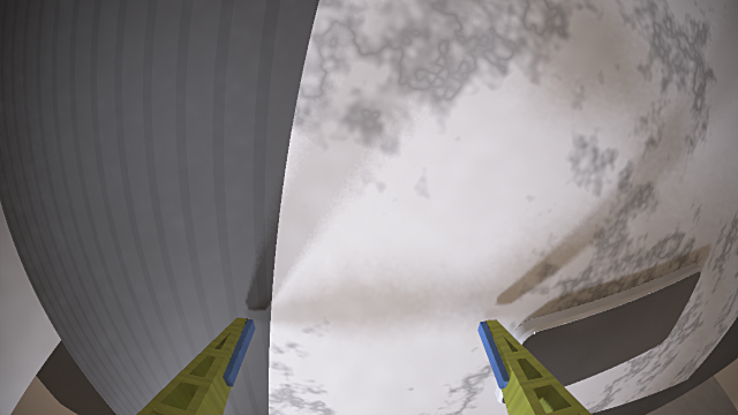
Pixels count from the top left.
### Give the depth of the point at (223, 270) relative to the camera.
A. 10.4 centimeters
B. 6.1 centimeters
A

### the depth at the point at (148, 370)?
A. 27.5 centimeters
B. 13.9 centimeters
B

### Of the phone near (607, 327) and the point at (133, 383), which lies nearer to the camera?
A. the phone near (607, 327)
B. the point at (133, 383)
A

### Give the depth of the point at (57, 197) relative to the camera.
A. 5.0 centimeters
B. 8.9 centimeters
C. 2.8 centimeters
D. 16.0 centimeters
B

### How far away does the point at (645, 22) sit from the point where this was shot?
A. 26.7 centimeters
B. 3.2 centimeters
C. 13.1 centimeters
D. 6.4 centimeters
D

